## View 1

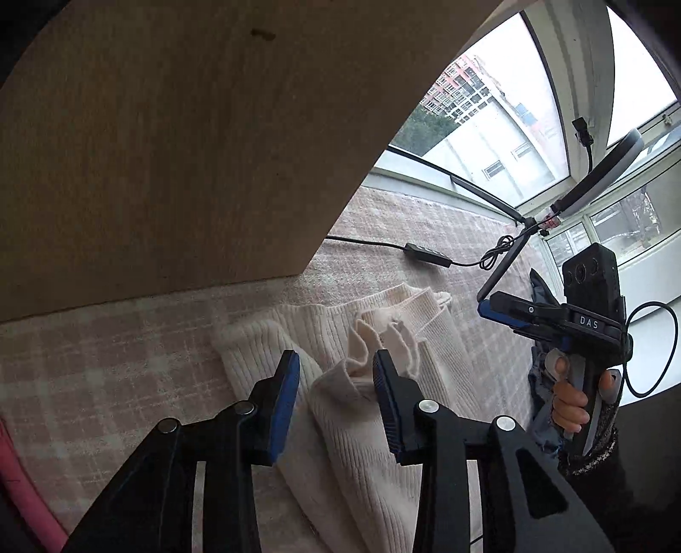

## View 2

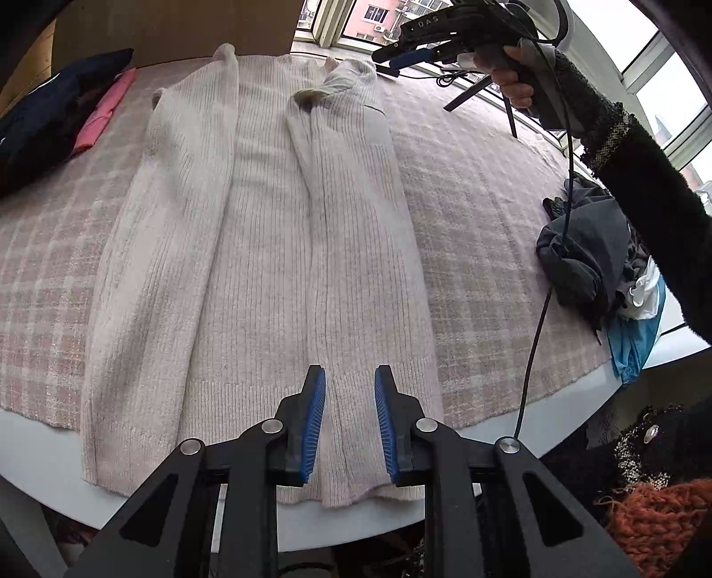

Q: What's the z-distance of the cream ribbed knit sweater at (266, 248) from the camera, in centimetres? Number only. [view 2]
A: 18.2
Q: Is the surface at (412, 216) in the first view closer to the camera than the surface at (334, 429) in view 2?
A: no
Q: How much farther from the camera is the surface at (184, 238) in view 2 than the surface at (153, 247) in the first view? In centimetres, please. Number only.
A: 3.9
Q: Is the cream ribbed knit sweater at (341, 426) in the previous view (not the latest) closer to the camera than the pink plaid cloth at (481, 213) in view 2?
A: yes
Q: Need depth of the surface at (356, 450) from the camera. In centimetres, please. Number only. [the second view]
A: 14.3
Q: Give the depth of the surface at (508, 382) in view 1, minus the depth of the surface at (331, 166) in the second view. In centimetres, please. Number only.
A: 17.4
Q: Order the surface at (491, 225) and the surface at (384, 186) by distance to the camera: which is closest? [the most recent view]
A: surface at (384, 186)
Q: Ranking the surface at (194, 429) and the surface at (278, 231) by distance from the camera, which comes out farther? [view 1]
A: surface at (278, 231)
